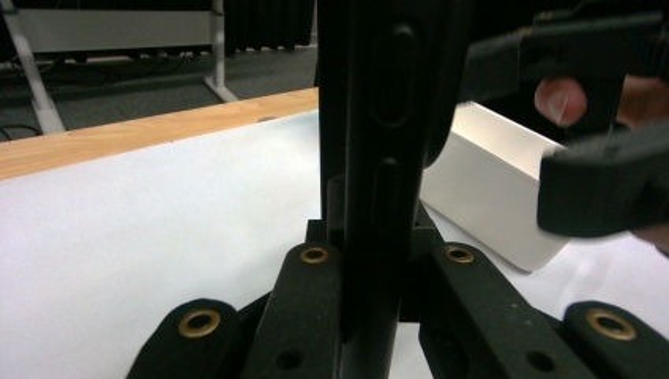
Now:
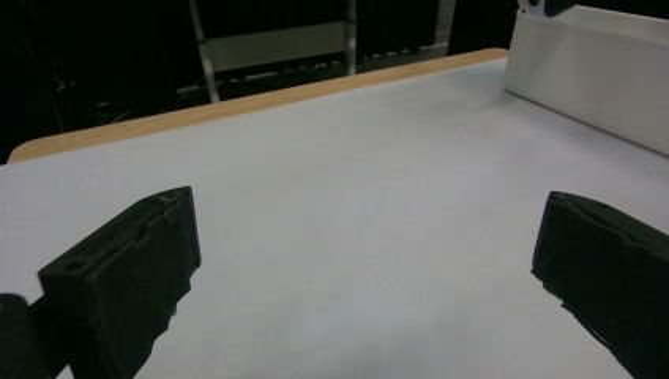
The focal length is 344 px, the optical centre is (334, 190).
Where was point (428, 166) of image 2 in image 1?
[243, 268]
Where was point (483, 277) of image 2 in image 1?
out of view
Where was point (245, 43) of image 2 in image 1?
[79, 21]
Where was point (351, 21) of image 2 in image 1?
[217, 13]
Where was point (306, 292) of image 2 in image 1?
out of view
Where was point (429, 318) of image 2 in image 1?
out of view
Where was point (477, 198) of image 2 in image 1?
hidden
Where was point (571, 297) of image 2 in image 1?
on the gripper
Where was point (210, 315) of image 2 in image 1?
out of view
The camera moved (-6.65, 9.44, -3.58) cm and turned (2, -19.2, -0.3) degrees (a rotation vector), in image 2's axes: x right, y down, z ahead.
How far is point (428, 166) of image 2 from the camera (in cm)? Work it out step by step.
Same point in image 1: (243, 268)
Lens distortion: small
Without the rotation = (243, 268) rotated by (-2, 19.2, 0.3) degrees = (360, 278)
Disparity in y = 278 - 166 = 112 px
Pixels from centre = 278 - 190 = 88 px
Depth = (focal length * move down - pixels from centre * move ahead) / disparity = (344 * 9.44 - 88 * (-3.58)) / 112 = (3247.36 - (-315.04)) / 112 = 3562.4 / 112 = 31.8 cm
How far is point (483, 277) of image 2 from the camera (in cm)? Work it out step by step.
Same point in image 1: out of view, so can't triangulate
Estimated depth ≈ 22.0 cm
